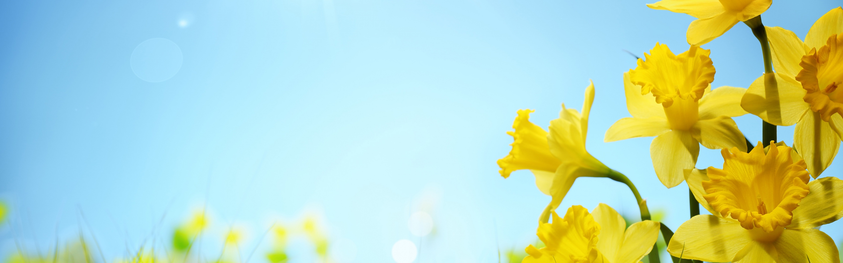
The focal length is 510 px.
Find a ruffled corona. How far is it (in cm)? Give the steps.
Location: (758, 187)
Endpoints: (706, 189), (807, 184)
Size in the image = √((807 - 706)² + (189 - 184)²) = 101 px
Real size ≈ 4.8 cm
Depth = focal length × real size / size in the image = 510 × 4.8 / 101 = 24.2 cm
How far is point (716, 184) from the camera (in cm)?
24.1
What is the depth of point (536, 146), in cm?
30.3
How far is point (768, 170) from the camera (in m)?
0.240
